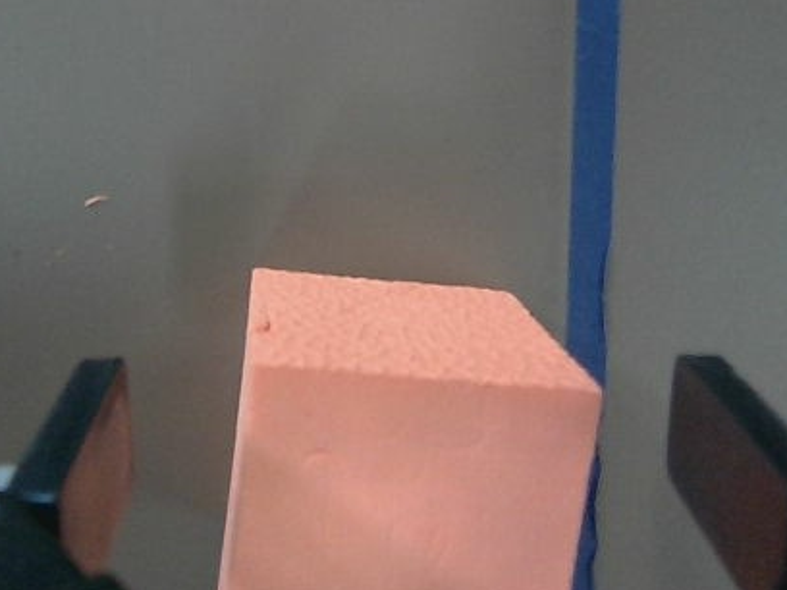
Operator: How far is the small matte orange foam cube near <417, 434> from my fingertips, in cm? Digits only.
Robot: 1.3
